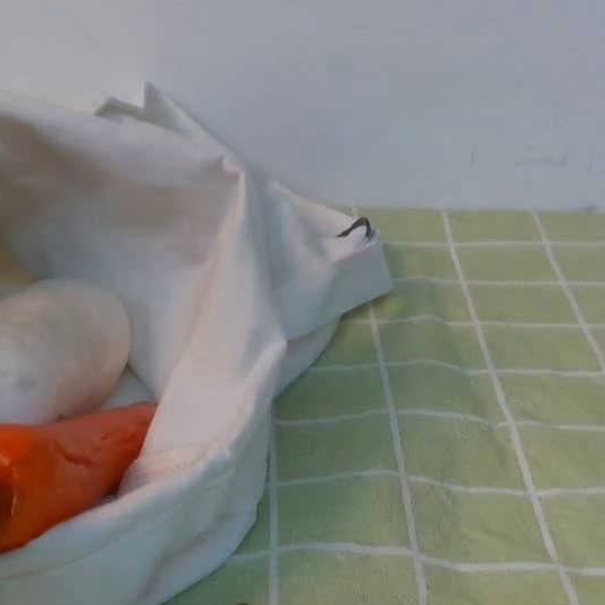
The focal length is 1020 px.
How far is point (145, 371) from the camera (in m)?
0.408
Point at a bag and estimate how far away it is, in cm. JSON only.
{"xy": [110, 195], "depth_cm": 37.6}
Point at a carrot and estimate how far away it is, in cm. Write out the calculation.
Pixel: (65, 459)
Edge pixels: (39, 425), (53, 525)
Size in the image = sqrt((53 - 39)^2 + (525 - 425)^2) = 101 px
Actual size ≈ 3.0 cm
Distance = focal length * actual size / size in the image = 1020 * 3.0 / 101 = 30.3 cm
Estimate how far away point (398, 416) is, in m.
0.432
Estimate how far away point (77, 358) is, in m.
0.362
